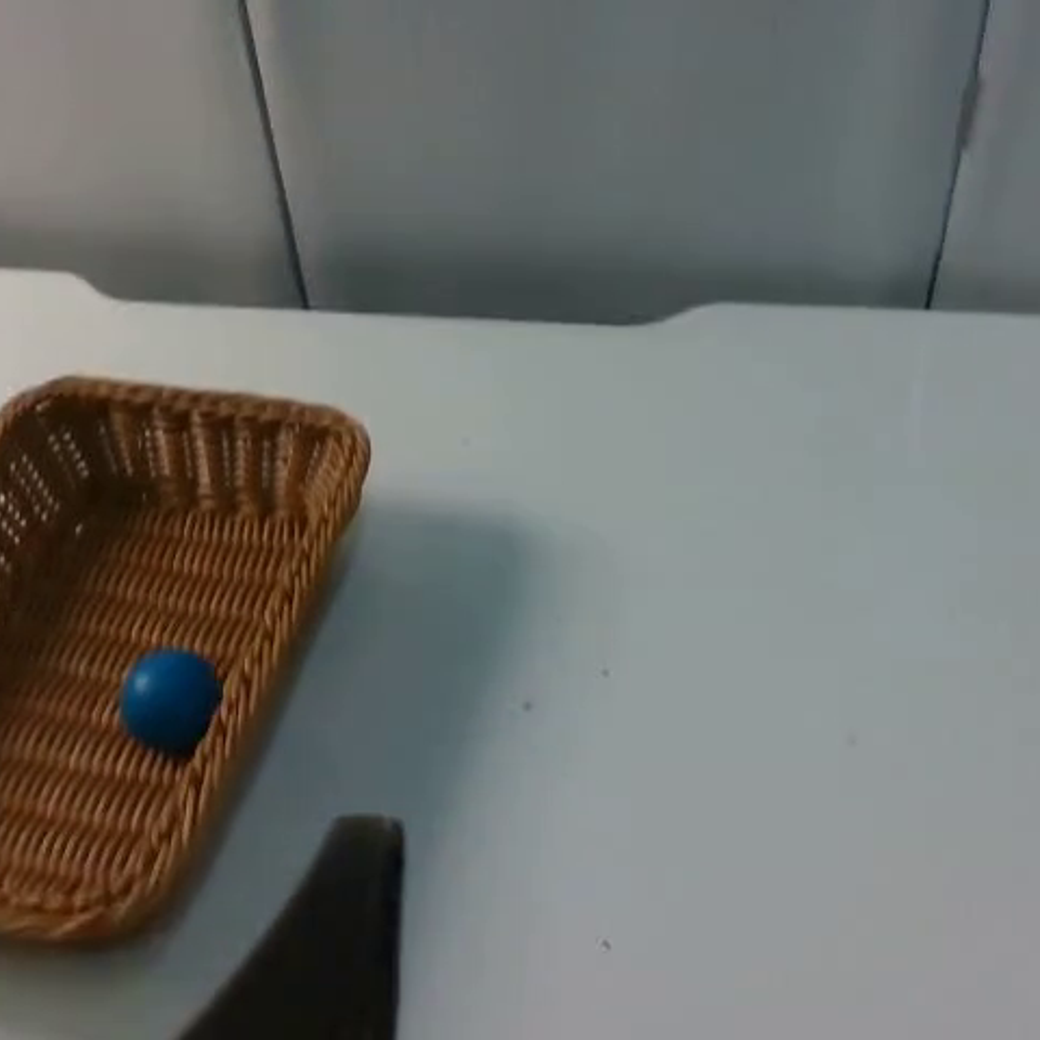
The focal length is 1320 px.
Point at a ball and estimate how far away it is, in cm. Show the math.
Location: (172, 700)
Opposite edges: (145, 747), (192, 654)
Apparent size = √((192 − 145)² + (747 − 654)²) = 104 px
Actual size ≈ 4.1 cm
Distance from the camera = focal length × actual size / apparent size = 1320 × 4.1 / 104 = 52.0 cm
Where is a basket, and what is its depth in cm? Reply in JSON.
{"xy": [198, 401], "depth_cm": 62.8}
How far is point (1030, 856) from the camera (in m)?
0.485
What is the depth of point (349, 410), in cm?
72.5
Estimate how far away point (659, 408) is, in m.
0.706
